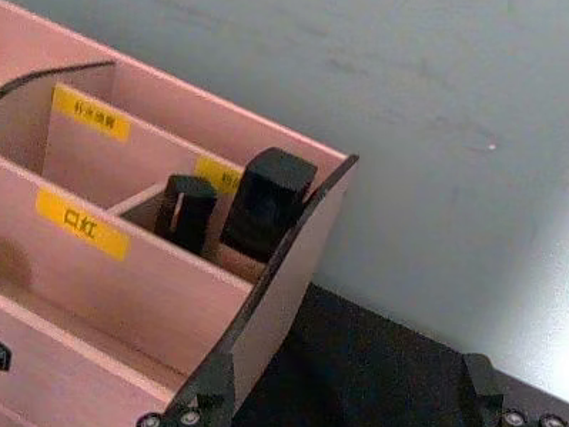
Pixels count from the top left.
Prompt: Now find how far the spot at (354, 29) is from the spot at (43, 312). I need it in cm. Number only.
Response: 26.0

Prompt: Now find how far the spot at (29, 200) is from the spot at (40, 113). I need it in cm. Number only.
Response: 7.0

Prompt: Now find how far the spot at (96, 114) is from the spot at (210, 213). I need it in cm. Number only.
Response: 9.5

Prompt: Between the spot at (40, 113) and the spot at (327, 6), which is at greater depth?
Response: spot at (327, 6)

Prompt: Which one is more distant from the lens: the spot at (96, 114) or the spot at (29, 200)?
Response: spot at (96, 114)

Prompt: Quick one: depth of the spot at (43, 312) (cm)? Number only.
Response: 27.8

